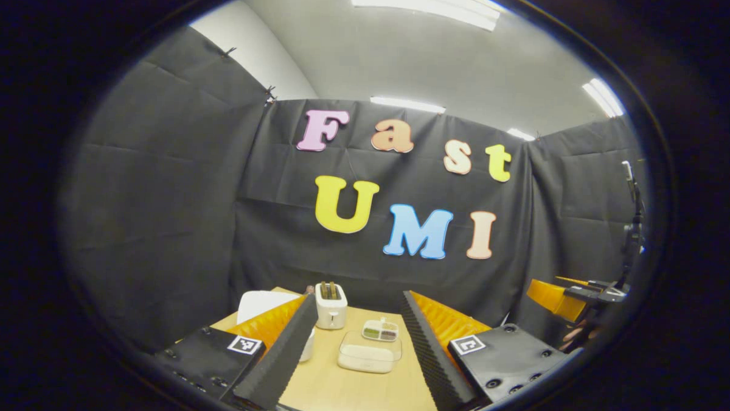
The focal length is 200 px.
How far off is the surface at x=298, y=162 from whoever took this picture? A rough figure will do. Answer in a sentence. The distance between the lens and the surface at x=298, y=162 is 108 cm.
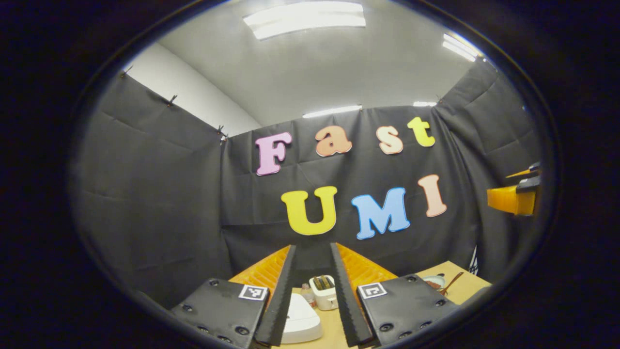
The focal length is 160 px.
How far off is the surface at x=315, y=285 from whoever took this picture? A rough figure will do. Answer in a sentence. The distance between the lens and the surface at x=315, y=285 is 62 cm.
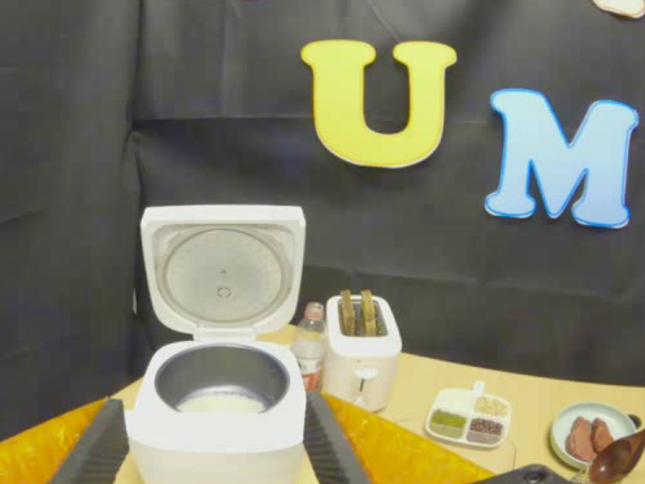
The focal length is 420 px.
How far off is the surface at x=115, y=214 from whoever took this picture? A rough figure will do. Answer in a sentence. The distance between the lens and the surface at x=115, y=214 is 110 cm.
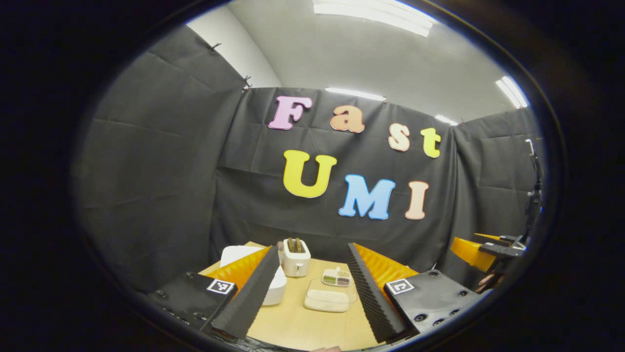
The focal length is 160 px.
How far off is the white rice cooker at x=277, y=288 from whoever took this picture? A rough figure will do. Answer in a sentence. The distance between the lens and the white rice cooker at x=277, y=288 is 43 cm.
